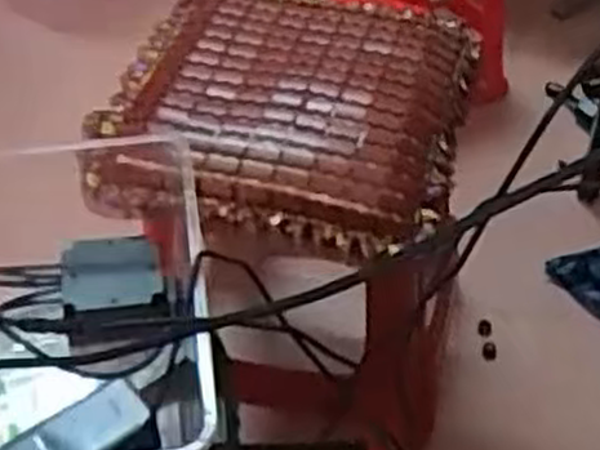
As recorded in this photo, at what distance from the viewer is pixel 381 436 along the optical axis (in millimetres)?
1152

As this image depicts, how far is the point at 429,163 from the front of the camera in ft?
2.86

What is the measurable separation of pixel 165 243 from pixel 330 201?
0.16 metres

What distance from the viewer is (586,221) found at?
143.2 cm

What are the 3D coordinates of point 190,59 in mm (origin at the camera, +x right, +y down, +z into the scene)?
(-102, -158, 956)

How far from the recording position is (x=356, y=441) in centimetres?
116.1

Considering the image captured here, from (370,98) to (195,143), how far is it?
0.529 ft

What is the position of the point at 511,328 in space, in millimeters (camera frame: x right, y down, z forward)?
(287, 140, 1329)

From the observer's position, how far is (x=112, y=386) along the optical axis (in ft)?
2.64

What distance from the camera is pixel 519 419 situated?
4.145 ft

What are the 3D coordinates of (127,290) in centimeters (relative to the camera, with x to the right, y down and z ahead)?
(-13.7, 5.1, 84.7)

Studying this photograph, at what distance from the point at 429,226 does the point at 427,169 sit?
51mm

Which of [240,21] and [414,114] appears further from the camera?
[240,21]

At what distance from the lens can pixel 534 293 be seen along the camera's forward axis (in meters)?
1.35

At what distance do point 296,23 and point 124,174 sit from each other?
9.30 inches

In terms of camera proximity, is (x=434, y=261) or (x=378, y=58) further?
(x=378, y=58)

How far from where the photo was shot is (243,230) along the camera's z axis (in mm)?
868

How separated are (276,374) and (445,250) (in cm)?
35.3

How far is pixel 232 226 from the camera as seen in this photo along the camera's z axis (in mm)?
875

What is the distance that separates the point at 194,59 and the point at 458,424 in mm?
605
